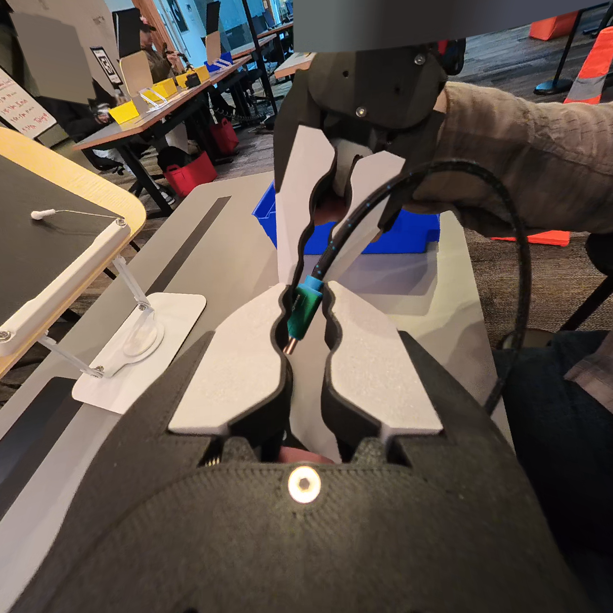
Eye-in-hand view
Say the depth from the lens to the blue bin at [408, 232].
0.391 metres
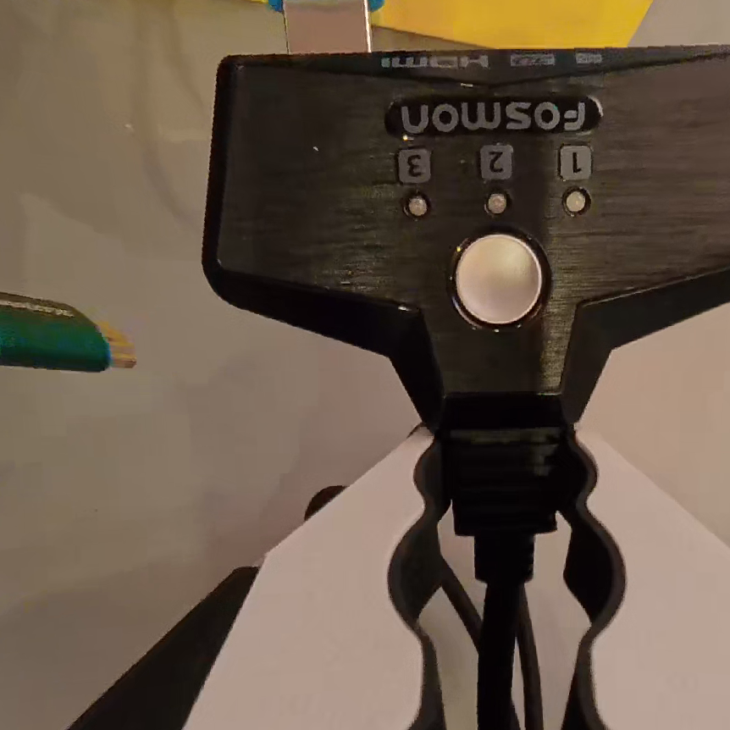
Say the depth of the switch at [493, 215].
0.118 metres
